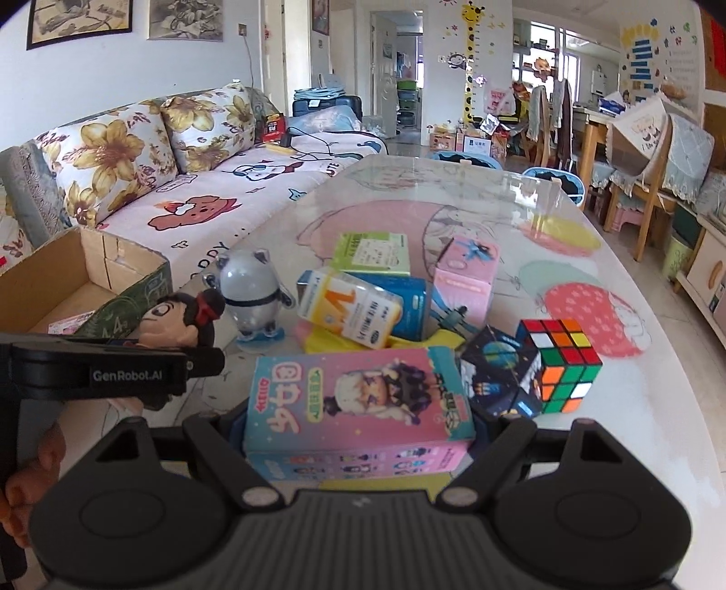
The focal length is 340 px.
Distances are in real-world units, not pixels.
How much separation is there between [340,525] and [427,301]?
0.201 meters

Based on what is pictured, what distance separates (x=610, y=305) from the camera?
1.002 feet

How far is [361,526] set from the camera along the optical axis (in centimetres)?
4.9

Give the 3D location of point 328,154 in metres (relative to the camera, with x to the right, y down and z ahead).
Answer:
(-0.136, -0.679, 1.290)

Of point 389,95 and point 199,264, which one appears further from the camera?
point 389,95

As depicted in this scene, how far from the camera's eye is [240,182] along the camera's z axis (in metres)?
0.978

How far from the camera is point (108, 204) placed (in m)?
0.721

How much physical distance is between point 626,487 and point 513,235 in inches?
17.89

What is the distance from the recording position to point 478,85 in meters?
2.921

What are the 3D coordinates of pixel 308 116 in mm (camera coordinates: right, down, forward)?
(-278, -1067, 1549)

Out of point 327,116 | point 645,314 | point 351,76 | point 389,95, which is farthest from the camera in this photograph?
point 389,95

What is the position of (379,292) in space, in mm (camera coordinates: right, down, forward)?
(11, -16, 208)

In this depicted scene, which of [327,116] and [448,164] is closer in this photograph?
[448,164]

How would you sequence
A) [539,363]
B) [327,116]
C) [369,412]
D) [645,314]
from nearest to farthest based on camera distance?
[369,412] < [539,363] < [645,314] < [327,116]

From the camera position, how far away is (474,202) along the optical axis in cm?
55.3

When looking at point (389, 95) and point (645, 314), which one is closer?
point (645, 314)

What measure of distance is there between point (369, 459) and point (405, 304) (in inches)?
5.89

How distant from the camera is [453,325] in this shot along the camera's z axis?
245 mm

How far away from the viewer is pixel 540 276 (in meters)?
0.350

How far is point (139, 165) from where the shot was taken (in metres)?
0.795

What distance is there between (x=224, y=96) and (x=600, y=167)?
1.946 meters

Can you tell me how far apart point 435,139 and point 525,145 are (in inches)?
41.53

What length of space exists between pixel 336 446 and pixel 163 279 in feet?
0.961
